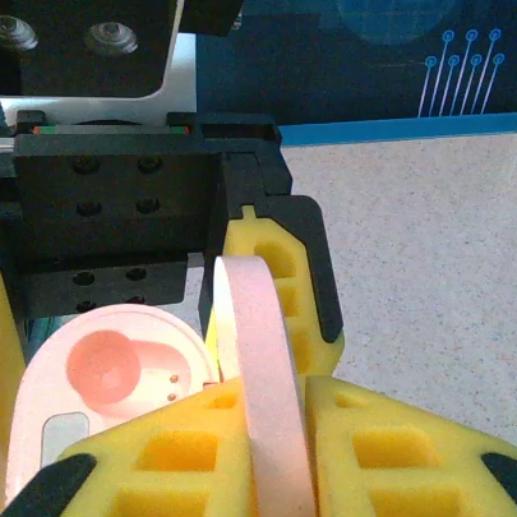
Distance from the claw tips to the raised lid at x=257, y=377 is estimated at 2.3 cm.
